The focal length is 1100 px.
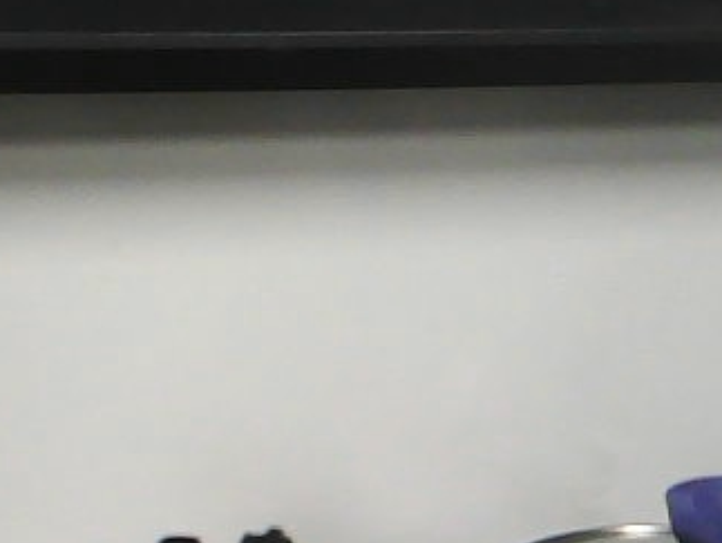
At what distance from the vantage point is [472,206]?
55.8cm

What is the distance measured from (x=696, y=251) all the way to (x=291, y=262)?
219 millimetres

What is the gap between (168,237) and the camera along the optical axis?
0.510 meters

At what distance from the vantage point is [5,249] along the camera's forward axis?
485 millimetres

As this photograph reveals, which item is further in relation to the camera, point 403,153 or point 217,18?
point 403,153

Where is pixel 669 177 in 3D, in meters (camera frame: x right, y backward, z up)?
(0.155, -0.590, 0.047)

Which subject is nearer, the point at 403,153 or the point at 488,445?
the point at 403,153

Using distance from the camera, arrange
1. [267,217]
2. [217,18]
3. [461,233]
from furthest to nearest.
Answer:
1. [461,233]
2. [267,217]
3. [217,18]

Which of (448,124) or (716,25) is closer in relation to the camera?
(716,25)

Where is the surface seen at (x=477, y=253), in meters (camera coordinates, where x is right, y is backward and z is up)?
(0.058, -0.564, 0.009)

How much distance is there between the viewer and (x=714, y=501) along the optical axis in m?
0.337

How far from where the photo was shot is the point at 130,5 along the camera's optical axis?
43.6cm

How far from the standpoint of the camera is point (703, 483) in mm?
341

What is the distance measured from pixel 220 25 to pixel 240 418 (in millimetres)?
199

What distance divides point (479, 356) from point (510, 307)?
0.097 ft

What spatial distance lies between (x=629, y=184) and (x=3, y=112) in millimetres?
313

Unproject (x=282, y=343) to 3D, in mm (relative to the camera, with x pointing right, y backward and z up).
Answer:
(-38, -541, -35)

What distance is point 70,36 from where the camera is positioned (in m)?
0.418

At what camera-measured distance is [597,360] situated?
601mm

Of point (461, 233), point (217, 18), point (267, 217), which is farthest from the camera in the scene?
point (461, 233)

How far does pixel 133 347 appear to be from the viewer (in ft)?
1.693

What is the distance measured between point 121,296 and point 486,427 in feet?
0.679

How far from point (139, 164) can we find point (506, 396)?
0.751 ft
